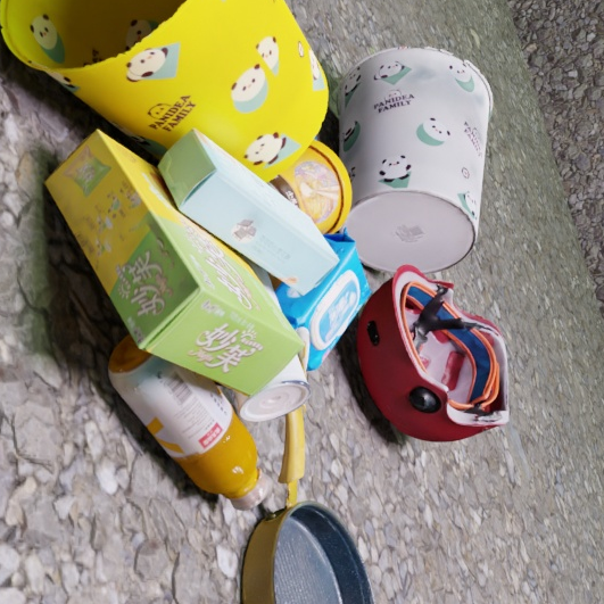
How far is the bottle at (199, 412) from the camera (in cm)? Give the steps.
Edge pixels: (125, 336), (261, 502)
Actual size ~ 18.4 cm
Size in pixels = sqrt((261 - 125)**2 + (502 - 336)**2) = 215 px
Focal length ~ 1040 px
Distance from the camera = focal length * actual size / size in pixels = 1040 * 18.4 / 215 = 89.0 cm
